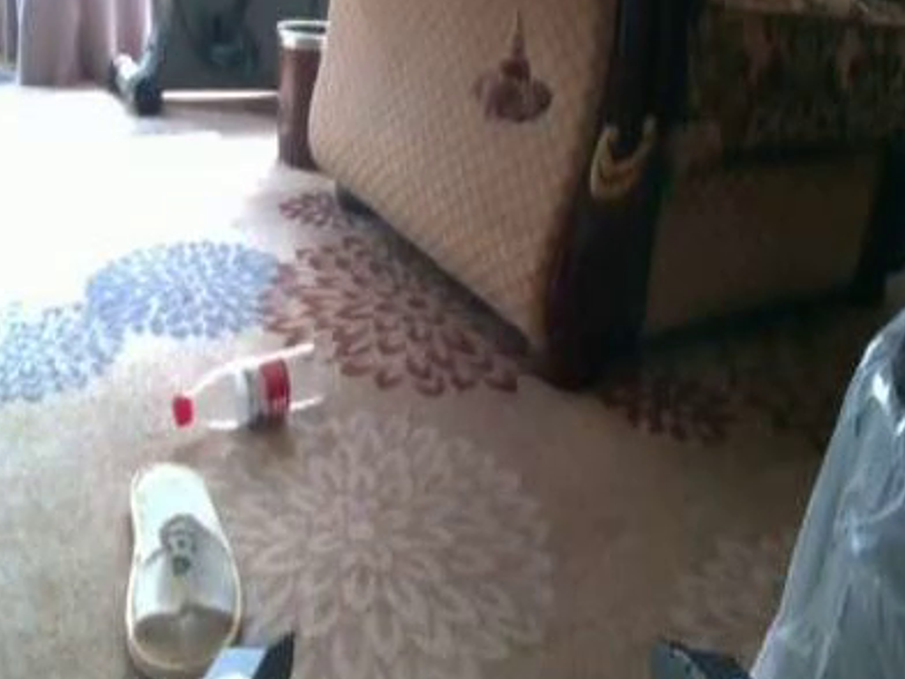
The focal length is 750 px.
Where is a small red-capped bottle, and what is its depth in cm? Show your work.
Pixel: (241, 393)
Edge pixels: (174, 411), (322, 375)
Span in pixels = sqrt((322 - 174)^2 + (411 - 375)^2) = 152 px
Actual span: about 20.6 cm
Depth = focal length * actual span / span in pixels = 750 * 20.6 / 152 = 101.6 cm
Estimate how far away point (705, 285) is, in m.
1.250
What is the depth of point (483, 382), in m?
1.152
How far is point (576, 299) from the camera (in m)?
1.094
